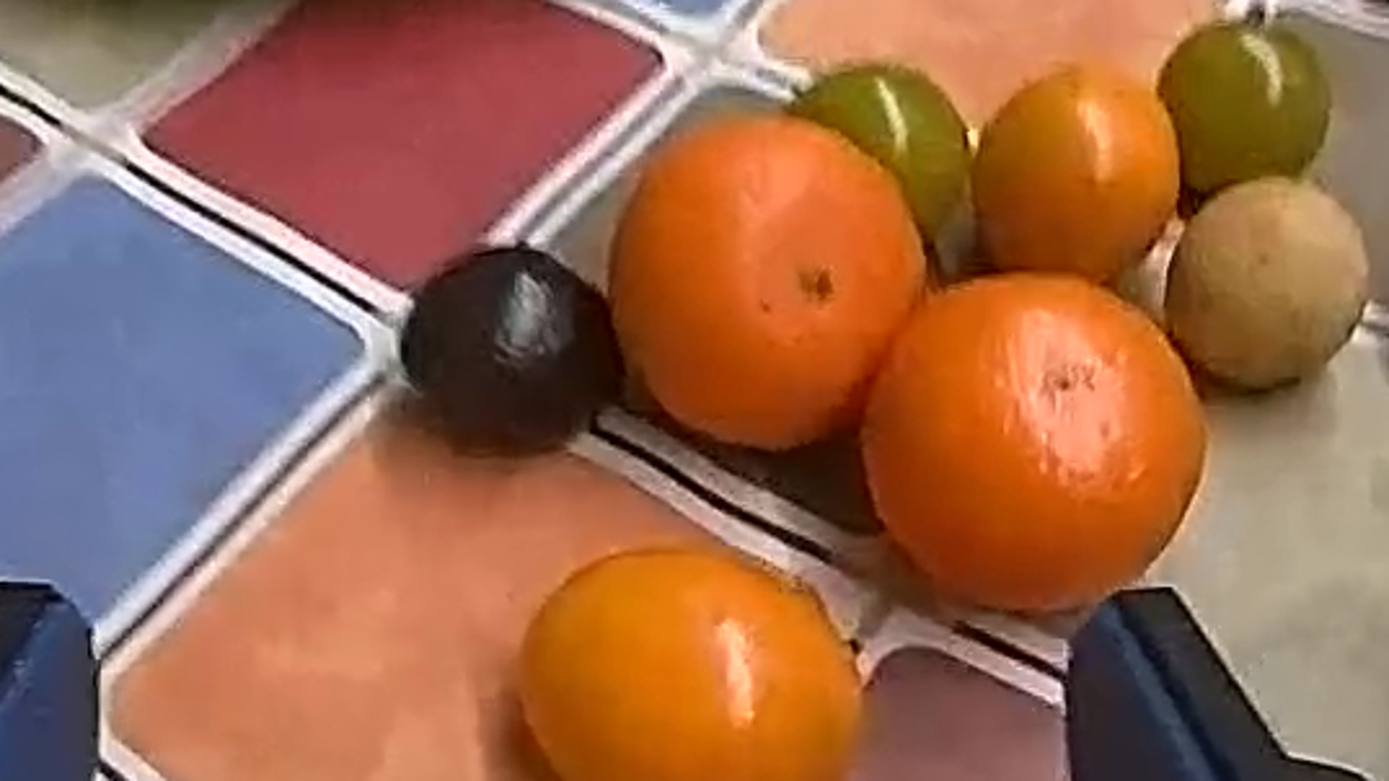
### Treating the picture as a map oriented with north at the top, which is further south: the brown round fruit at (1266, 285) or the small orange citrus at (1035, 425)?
the small orange citrus

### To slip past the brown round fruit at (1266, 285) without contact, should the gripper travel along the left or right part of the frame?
left

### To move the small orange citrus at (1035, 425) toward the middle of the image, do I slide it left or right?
left

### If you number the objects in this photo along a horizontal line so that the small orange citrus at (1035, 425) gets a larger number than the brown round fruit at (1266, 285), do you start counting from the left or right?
right

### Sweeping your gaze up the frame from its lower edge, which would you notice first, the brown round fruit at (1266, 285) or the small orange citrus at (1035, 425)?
the small orange citrus

